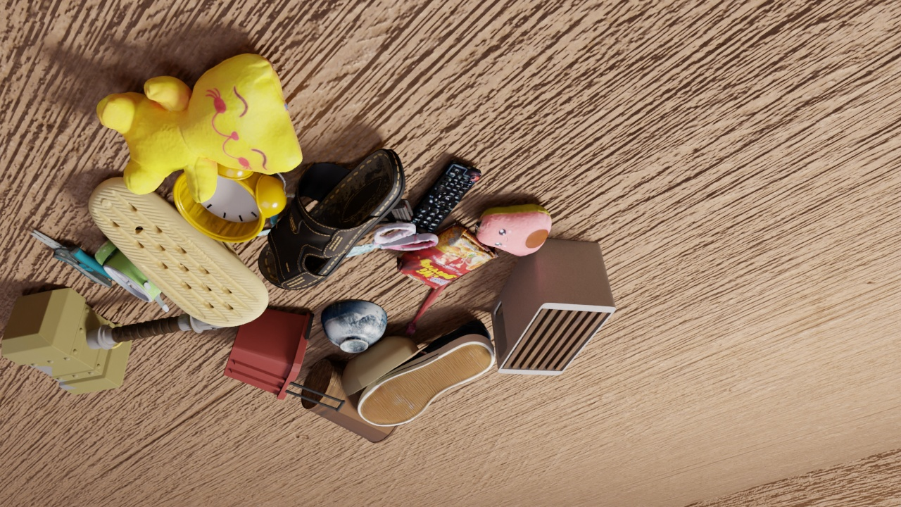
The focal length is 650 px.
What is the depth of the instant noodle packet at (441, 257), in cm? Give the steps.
Opposite edges: (402, 273), (472, 233)
True span across the line of sight ~ 11.9 cm
Span in the image = sqrt((472 - 402)**2 + (273 - 233)**2) = 81 px
Distance = focal length * true span / span in the image = 650 * 11.9 / 81 = 95.5 cm
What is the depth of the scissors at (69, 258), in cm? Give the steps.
Opposite edges: (31, 231), (112, 280)
True span across the line of sight ~ 13.5 cm
Span in the image = sqrt((112 - 31)**2 + (280 - 231)**2) = 95 px
Distance = focal length * true span / span in the image = 650 * 13.5 / 95 = 92.4 cm
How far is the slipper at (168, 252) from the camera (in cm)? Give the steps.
Opposite edges: (93, 190), (255, 319)
True span across the line of sight ~ 27.9 cm
Span in the image = sqrt((255 - 93)**2 + (319 - 190)**2) = 207 px
Distance = focal length * true span / span in the image = 650 * 27.9 / 207 = 87.6 cm
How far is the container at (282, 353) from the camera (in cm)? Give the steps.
Opposite edges: (239, 327), (337, 400)
True span across the line of sight ~ 20.8 cm
Span in the image = sqrt((337 - 239)**2 + (400 - 327)**2) = 122 px
Distance = focal length * true span / span in the image = 650 * 20.8 / 122 = 110.8 cm
